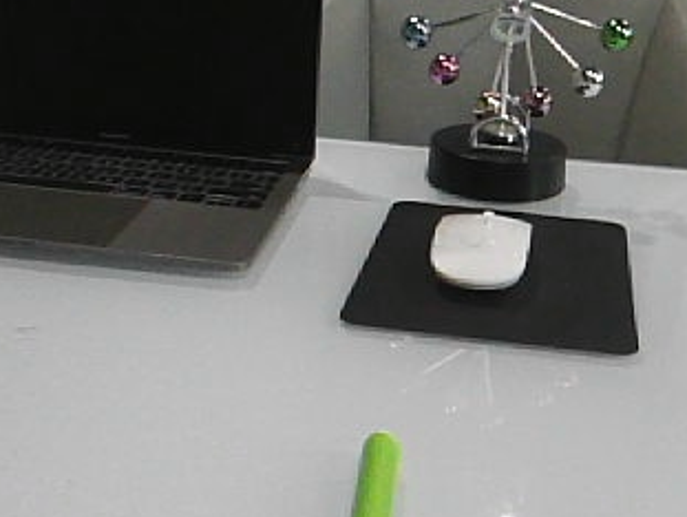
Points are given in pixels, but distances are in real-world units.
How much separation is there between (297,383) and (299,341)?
0.146ft

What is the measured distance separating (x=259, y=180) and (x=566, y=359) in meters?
0.299

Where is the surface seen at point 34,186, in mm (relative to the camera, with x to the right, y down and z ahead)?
(-204, -47, 743)

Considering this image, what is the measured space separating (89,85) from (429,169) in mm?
263

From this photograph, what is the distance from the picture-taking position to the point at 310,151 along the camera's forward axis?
32.77 inches

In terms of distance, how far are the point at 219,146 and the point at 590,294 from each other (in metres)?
0.330

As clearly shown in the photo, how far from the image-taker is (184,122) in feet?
2.760

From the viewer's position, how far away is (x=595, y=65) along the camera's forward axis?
102.3 centimetres

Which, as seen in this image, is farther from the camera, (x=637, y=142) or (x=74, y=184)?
(x=637, y=142)

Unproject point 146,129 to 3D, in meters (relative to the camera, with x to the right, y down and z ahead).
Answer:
(-0.148, -0.097, 0.847)

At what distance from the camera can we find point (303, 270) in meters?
0.662

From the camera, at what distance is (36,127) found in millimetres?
860

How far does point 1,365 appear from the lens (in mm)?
537

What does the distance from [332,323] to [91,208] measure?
0.207m

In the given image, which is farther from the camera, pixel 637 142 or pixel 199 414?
pixel 637 142

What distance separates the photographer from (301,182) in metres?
0.794

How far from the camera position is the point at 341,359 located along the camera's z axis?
21.81 inches

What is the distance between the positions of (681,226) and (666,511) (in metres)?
0.366

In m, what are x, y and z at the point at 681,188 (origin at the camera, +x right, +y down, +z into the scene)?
(0.265, -0.055, 0.845)

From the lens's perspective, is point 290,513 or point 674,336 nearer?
point 290,513

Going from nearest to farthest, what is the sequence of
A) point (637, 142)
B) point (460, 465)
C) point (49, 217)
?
point (460, 465)
point (49, 217)
point (637, 142)

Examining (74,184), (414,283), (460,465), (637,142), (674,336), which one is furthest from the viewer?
(637,142)

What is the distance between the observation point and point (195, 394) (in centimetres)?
51.6
